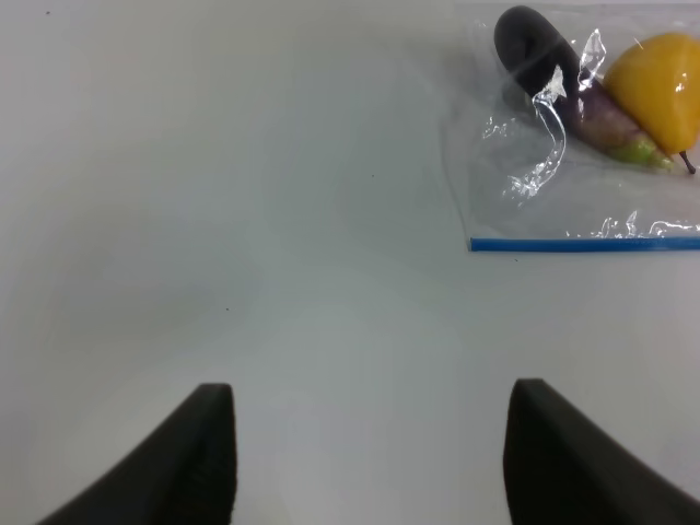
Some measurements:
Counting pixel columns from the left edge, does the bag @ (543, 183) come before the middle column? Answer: no
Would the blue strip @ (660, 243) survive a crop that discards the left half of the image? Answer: yes
